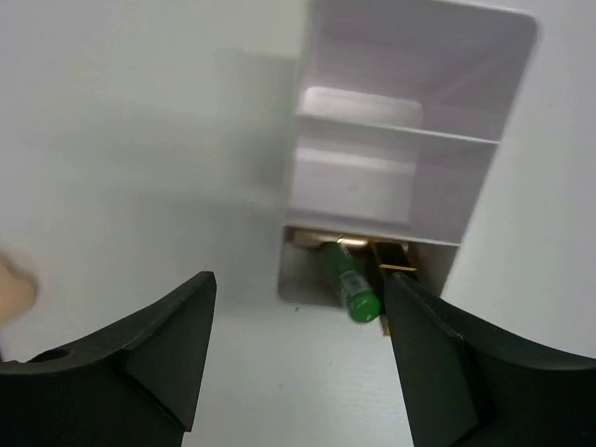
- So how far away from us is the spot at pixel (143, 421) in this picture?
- 8.3 cm
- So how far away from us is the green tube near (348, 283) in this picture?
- 18.7 cm
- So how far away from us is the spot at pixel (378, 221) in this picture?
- 28.6 cm
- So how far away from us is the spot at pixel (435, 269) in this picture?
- 22.2 cm
